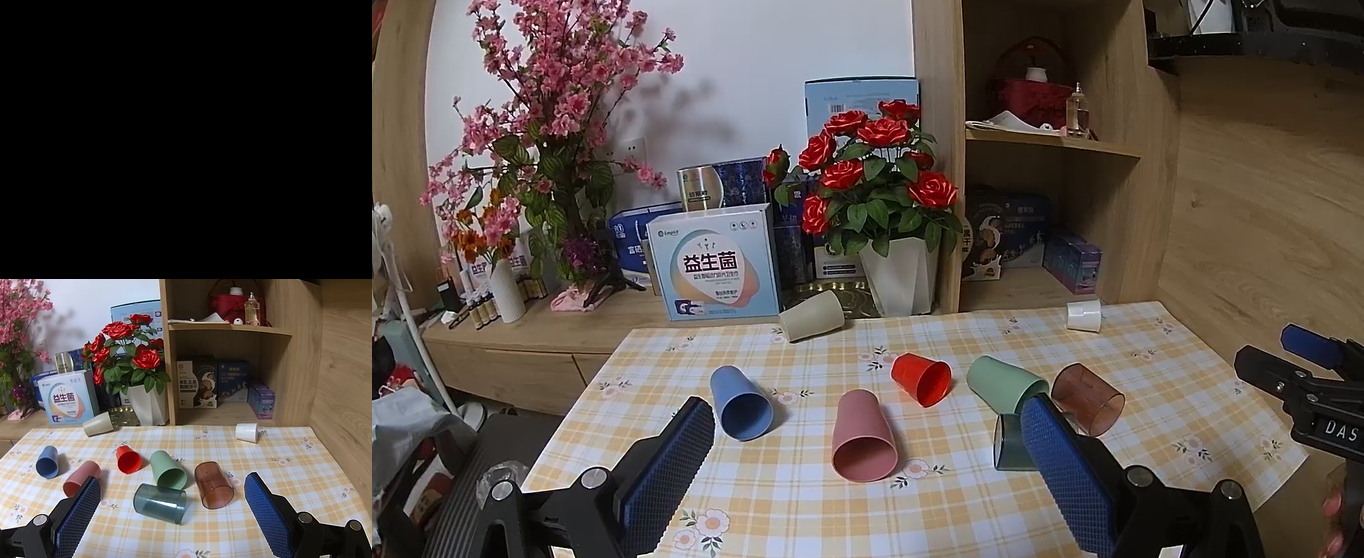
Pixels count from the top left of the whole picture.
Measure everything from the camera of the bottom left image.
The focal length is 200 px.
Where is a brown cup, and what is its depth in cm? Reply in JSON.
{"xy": [213, 485], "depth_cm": 36.9}
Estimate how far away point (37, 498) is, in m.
0.418
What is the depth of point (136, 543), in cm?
32.7
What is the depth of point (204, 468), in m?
0.422
